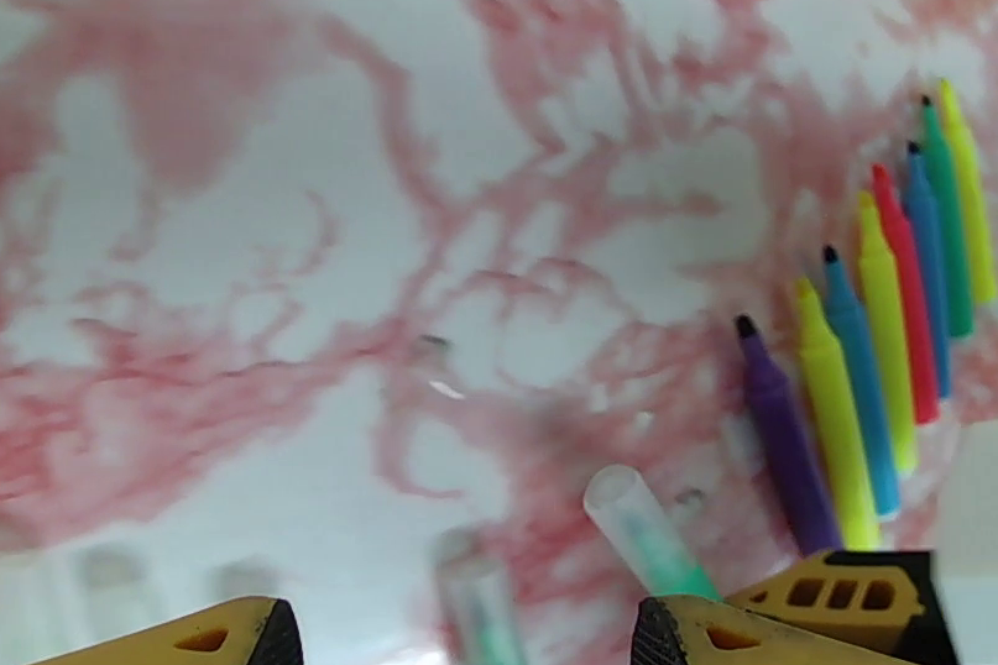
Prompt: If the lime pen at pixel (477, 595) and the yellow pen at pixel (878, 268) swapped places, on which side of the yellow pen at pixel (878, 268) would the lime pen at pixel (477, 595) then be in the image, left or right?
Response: right

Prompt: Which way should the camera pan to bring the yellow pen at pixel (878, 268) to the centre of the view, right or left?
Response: right

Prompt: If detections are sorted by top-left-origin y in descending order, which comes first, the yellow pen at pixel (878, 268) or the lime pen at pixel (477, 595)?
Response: the lime pen

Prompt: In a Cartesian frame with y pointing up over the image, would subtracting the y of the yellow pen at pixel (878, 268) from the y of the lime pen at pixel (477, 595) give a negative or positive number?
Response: negative

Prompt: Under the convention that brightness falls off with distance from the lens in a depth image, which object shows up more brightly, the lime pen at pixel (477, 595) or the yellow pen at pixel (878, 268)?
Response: the lime pen

